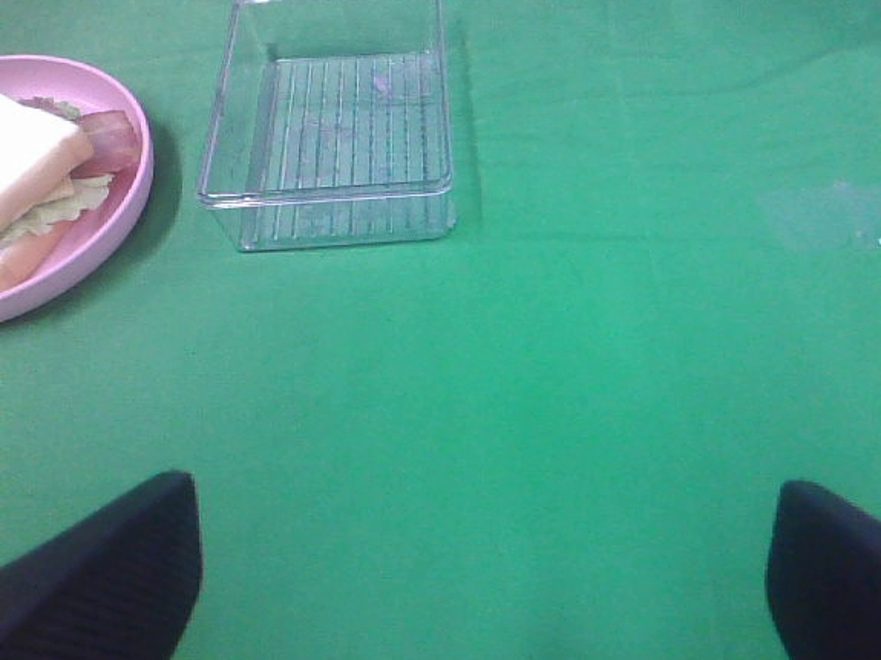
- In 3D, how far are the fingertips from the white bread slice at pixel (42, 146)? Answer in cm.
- ~42 centimeters
